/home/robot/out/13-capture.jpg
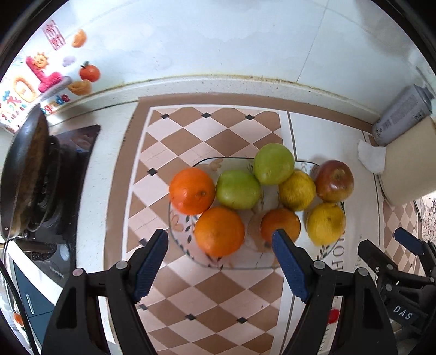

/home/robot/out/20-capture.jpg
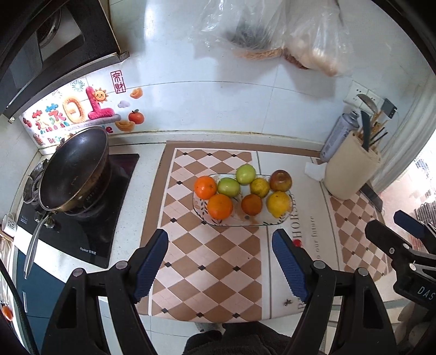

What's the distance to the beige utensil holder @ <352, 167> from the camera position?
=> The range from the camera to the beige utensil holder @ <352, 167> is 38.0 cm.
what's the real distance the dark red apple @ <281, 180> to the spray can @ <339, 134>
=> Straight-line distance, the dark red apple @ <281, 180> to the spray can @ <339, 134>: 30.6 cm.
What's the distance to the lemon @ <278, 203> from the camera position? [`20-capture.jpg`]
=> Measured from the camera, the lemon @ <278, 203> is 39.7 cm away.
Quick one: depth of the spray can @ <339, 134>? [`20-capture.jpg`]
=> Looking through the camera, the spray can @ <339, 134> is about 44.8 cm away.
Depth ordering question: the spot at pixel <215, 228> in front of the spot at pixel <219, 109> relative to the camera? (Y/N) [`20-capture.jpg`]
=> Y
